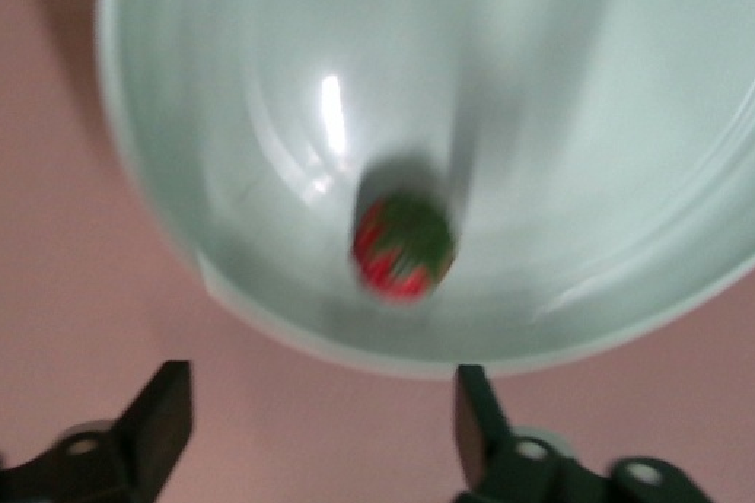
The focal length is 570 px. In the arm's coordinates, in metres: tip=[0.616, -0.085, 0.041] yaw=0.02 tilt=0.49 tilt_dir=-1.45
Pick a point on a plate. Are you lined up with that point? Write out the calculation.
Plate: pixel (588, 54)
Going straight down, the gripper lands at: (324, 344)
Gap right in the image: about 0.079 m
Gap up in the image: about 0.086 m
Image right, in the arm's axes = (cos(yaw), sin(yaw)) = (cos(0.02), sin(0.02)) = (1.000, 0.020)
Image up, in the arm's axes = (-sin(yaw), cos(yaw)) = (-0.020, 1.000)
Move = gap right * image right + gap up * image up = 0.079 * (1.000, 0.020) + 0.086 * (-0.020, 1.000) = (0.077, 0.088) m
New position = tip + move = (0.616, -0.085) + (0.077, 0.088) = (0.693, 0.003) m
Distance to move = sqrt(0.077^2 + 0.088^2) = 0.117 m
Lined up (within 0.02 m)? 0.117 >= 0.02, so no
